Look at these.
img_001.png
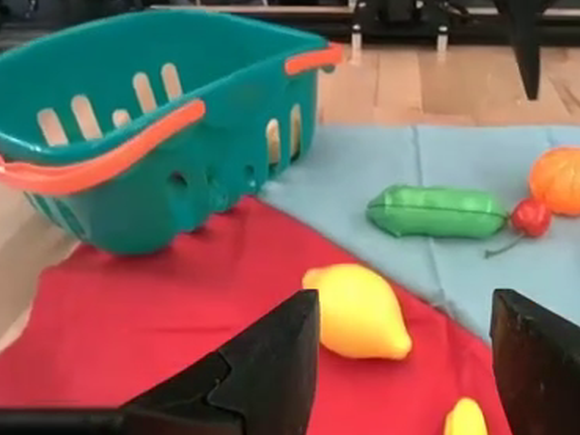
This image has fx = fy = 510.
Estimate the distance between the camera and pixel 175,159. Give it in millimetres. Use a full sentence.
The distance from the camera to pixel 175,159 comes out to 293mm.
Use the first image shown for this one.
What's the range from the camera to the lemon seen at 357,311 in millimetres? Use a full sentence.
The distance from the camera to the lemon seen at 357,311 comes out to 234mm.
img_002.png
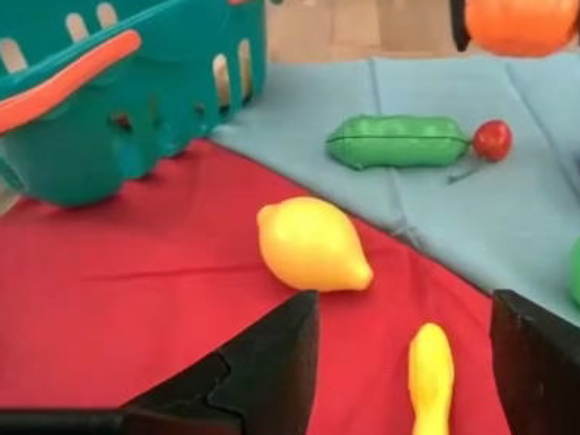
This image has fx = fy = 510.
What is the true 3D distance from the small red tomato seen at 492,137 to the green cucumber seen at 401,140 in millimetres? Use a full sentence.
Measured in 3D, the distance from the small red tomato seen at 492,137 to the green cucumber seen at 401,140 is 58mm.
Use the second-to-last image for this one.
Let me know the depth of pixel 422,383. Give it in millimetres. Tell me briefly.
The camera sees pixel 422,383 at a depth of 228mm.
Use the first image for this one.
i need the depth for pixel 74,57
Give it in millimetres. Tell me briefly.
Along the camera's viewing axis, pixel 74,57 is 385mm out.
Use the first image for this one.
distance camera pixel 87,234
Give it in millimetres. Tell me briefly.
Along the camera's viewing axis, pixel 87,234 is 309mm out.
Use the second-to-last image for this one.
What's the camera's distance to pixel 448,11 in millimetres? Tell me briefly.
Pixel 448,11 appears at a camera distance of 638mm.
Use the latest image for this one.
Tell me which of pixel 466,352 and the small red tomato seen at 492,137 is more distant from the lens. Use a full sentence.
Between pixel 466,352 and the small red tomato seen at 492,137, the object deeper in the scene is the small red tomato seen at 492,137.
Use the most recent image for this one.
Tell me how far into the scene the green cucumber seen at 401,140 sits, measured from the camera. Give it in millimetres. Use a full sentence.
Along the camera's viewing axis, the green cucumber seen at 401,140 is 301mm out.
